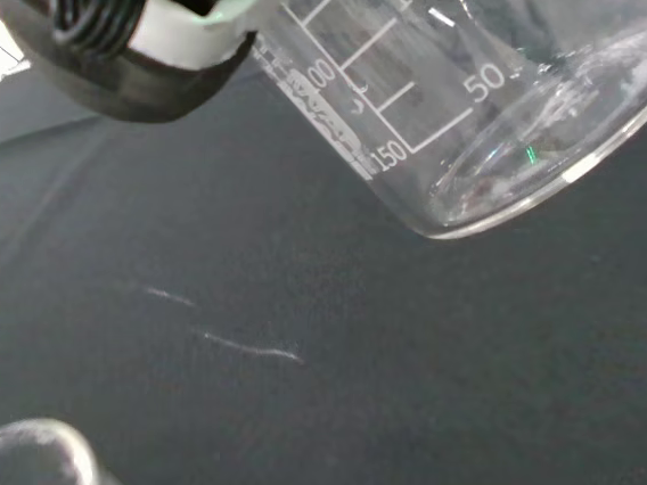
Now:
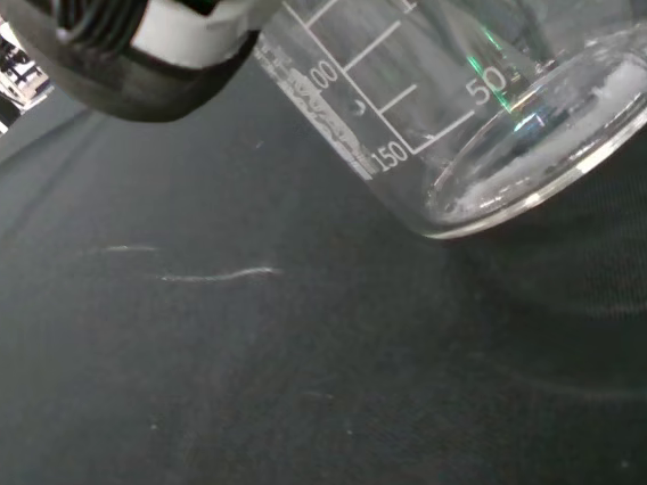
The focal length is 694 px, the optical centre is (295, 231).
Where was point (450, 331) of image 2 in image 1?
[418, 438]
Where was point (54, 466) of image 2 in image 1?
[135, 469]
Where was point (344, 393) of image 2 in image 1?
[352, 463]
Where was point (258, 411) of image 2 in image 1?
[293, 462]
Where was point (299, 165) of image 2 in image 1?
[313, 270]
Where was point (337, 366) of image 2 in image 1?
[347, 443]
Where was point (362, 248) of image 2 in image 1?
[363, 360]
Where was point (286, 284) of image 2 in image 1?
[308, 371]
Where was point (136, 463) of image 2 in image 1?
[205, 480]
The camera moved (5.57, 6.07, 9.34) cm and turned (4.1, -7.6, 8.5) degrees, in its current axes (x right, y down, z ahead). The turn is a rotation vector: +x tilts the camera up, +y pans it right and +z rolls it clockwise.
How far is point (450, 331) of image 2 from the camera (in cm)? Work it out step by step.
In image 1: (418, 438)
Lens distortion: small
Corrected for the turn = (418, 438) rotated by (-4.1, 7.6, -8.5) degrees = (555, 473)
Disparity in y = 473 - 331 = 142 px
Pixels from centre = 473 - 231 = 242 px
Depth = (focal length * move down - pixels from centre * move ahead) / disparity = (694 * 6.07 - 242 * 9.34) / 142 = (4212.58 - 2260.28) / 142 = 1952.3 / 142 = 13.7 cm
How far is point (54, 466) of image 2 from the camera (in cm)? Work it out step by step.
In image 1: (135, 469)
Lens distortion: small
Corrected for the turn = (135, 469) rotated by (-4.1, 7.6, -8.5) degrees = (267, 536)
Disparity in x = 267 - 54 = 213 px
Pixels from centre = 267 - 295 = -28 px
Depth = (focal length * move right - pixels from centre * move ahead) / disparity = (694 * 5.57 - (-28) * 9.34) / 213 = (3865.58 - (-261.52)) / 213 = 4127.1 / 213 = 19.4 cm
